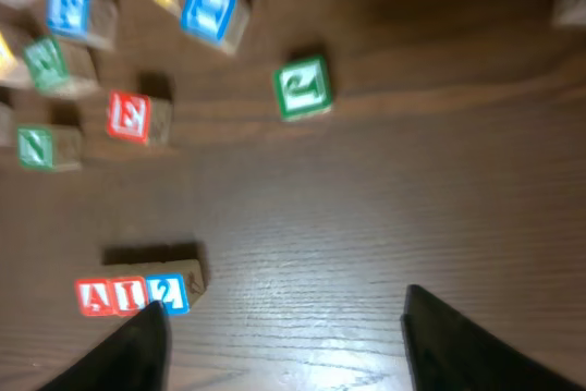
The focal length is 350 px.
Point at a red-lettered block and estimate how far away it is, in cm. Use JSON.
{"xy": [94, 290], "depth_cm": 26.2}
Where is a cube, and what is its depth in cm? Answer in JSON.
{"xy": [302, 81], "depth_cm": 20.9}
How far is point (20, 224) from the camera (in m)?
0.304
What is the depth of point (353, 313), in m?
0.255
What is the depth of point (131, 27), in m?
0.257
